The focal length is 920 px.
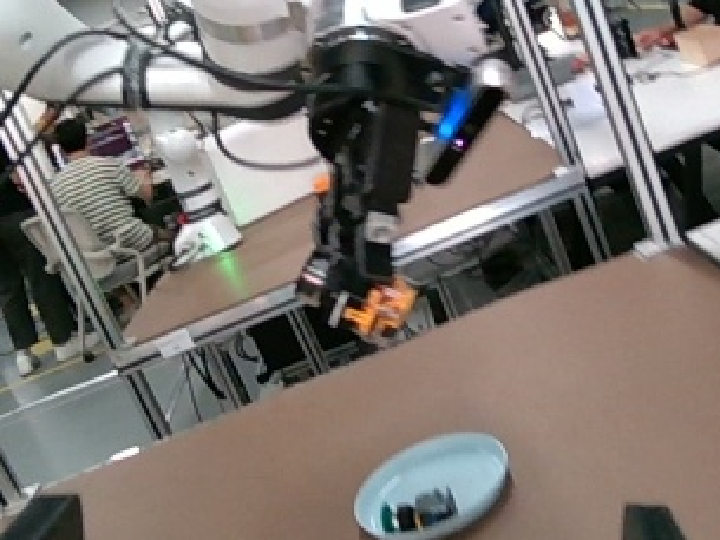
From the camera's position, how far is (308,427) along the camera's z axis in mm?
1398

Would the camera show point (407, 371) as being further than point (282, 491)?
Yes

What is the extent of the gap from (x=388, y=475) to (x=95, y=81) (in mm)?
606

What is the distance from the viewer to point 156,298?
2630 millimetres

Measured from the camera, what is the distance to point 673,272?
4.565 feet

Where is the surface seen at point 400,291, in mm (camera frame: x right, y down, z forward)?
(32, 16, 713)

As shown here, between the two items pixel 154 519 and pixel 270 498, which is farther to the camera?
pixel 154 519

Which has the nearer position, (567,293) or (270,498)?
(270,498)

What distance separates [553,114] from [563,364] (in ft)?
3.433

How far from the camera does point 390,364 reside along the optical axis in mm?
1496

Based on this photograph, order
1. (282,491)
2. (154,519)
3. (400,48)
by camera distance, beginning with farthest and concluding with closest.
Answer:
(154,519)
(282,491)
(400,48)

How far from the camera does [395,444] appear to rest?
4.057 feet

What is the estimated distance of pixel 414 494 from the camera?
1.062 meters

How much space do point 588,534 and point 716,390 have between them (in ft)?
0.851

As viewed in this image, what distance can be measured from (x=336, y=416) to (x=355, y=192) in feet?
2.487

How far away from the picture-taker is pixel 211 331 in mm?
2224

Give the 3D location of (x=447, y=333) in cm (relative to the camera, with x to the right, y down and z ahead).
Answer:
(14.5, 10.3, 151.5)

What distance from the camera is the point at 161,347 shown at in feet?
7.325

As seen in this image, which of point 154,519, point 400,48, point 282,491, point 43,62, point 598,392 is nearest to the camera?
point 400,48

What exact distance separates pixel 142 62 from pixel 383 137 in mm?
204

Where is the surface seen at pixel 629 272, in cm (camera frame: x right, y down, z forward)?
(43.7, 0.4, 146.4)

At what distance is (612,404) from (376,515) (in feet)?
1.018

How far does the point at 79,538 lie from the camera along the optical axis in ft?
0.512
